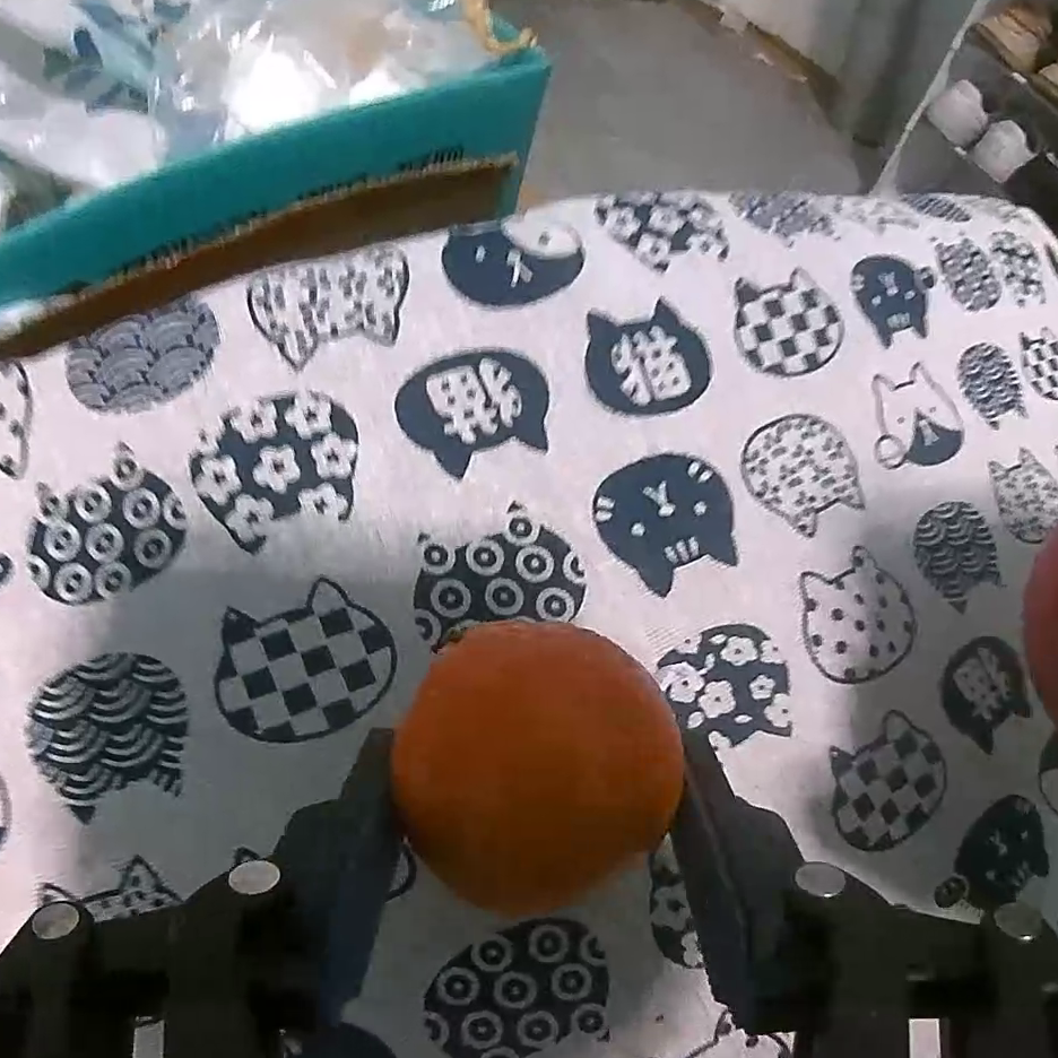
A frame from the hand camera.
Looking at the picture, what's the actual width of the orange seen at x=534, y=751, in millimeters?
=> Around 43 mm.
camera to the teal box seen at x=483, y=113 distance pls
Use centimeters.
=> Around 29.4 cm.
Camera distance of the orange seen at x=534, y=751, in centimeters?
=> Around 9.2 cm.
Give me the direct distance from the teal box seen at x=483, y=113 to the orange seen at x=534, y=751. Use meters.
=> Around 0.324 m.
